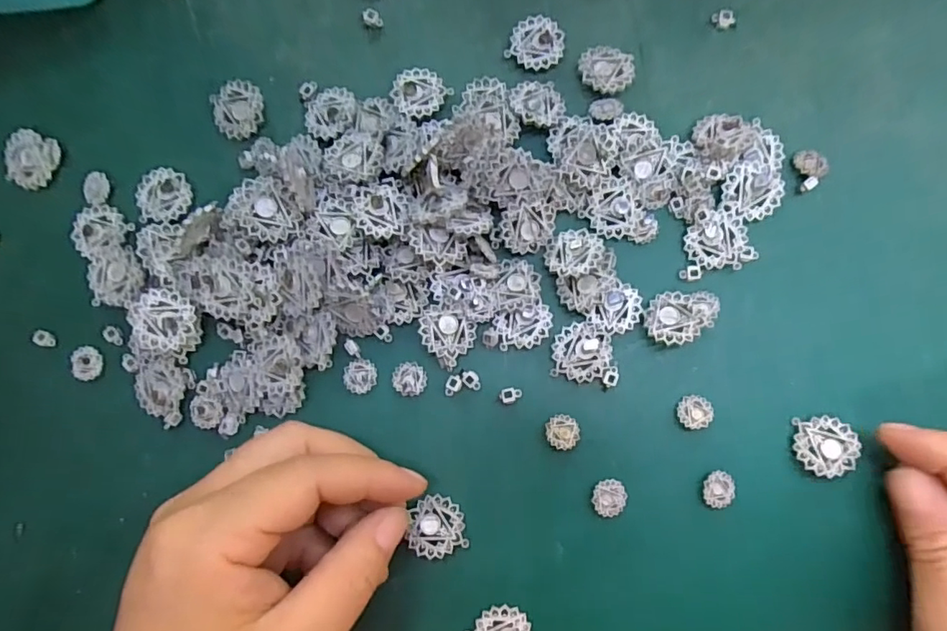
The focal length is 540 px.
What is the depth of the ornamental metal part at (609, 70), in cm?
22.7
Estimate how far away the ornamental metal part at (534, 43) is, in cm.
23.0
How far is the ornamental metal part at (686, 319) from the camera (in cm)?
21.6
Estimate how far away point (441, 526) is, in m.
0.21
